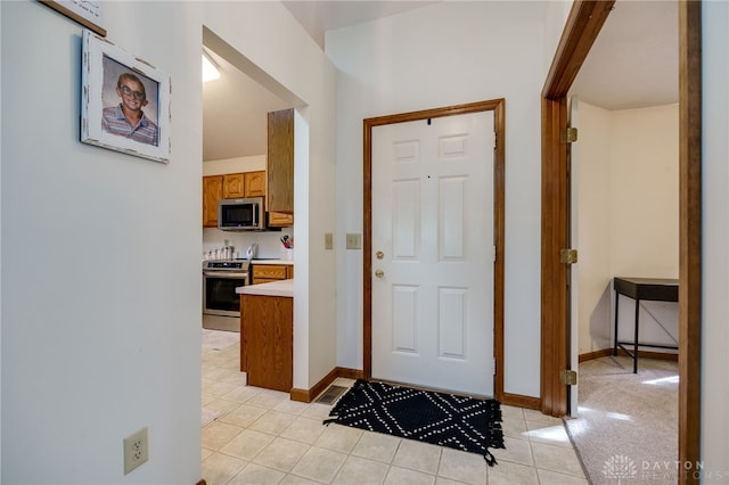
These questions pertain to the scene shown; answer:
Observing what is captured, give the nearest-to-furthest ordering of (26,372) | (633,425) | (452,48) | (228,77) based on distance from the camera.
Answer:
(26,372) < (633,425) < (452,48) < (228,77)

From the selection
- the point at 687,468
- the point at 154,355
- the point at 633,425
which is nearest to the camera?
the point at 687,468

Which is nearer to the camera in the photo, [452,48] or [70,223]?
[70,223]

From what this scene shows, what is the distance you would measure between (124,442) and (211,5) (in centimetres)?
175

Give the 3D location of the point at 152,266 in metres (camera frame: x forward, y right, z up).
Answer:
(1.15, -0.77, -0.09)

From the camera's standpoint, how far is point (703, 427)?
24.3 inches

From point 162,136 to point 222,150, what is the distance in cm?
395

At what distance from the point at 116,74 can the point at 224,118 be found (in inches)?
131

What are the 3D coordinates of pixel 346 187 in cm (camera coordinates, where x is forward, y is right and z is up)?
(253, -14, 44)

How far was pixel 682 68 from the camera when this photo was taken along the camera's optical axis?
0.64m

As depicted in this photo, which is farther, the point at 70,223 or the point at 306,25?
the point at 306,25

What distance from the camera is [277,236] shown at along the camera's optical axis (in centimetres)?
481

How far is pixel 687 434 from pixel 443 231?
1.71m

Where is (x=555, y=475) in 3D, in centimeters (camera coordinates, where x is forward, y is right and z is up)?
(146, 88, -107)

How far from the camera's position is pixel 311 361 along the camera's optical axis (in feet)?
7.18

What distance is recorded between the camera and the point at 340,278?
8.34 feet

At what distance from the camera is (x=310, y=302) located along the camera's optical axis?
218 cm

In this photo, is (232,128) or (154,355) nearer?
(154,355)

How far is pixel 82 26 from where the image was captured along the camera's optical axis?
930 millimetres

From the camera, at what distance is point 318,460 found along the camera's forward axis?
156cm

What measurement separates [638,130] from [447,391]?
9.83 ft

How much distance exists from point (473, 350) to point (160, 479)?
185cm

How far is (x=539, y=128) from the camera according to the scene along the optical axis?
2.04 meters
